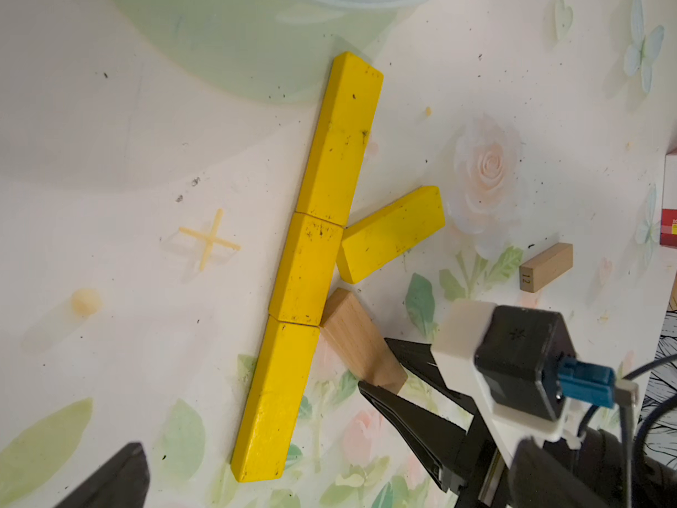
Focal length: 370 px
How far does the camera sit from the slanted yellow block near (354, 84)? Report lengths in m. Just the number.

0.217

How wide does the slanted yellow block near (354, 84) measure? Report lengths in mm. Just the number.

32

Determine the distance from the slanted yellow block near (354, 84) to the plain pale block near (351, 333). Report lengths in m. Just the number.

0.145

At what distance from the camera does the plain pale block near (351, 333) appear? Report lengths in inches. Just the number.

9.7

